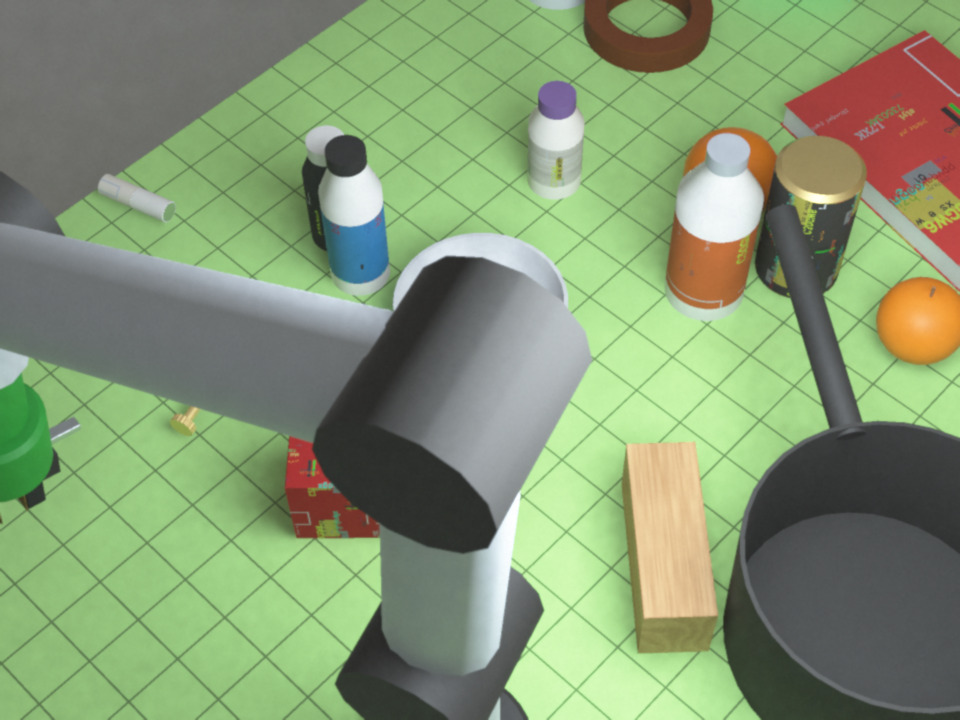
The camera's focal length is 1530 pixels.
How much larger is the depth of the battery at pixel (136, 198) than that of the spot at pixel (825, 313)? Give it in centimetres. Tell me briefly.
The battery at pixel (136, 198) is 21 centimetres farther back.
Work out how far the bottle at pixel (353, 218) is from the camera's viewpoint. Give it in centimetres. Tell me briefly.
Estimated at 113 centimetres.
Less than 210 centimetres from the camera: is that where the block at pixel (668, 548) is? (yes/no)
yes
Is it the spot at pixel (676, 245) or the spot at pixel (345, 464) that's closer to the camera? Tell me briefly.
Looks like the spot at pixel (345, 464).
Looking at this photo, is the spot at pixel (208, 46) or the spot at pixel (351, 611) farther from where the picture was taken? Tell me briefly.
The spot at pixel (208, 46) is deeper.
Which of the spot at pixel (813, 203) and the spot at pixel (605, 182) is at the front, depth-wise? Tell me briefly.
The spot at pixel (813, 203) is the nearer one.
